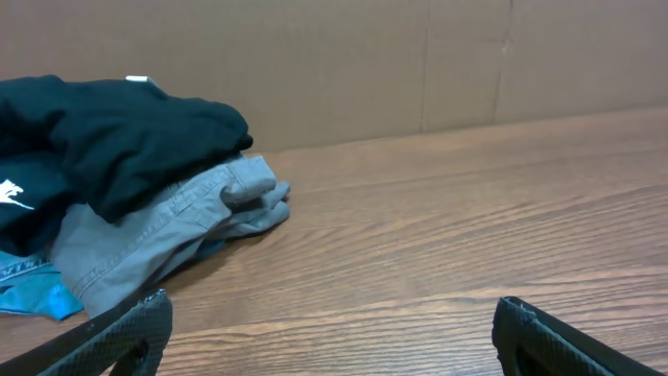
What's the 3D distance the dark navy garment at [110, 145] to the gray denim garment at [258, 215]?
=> Roughly 16.1 centimetres
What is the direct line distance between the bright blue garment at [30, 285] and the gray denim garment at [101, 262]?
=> Roughly 8.9 centimetres
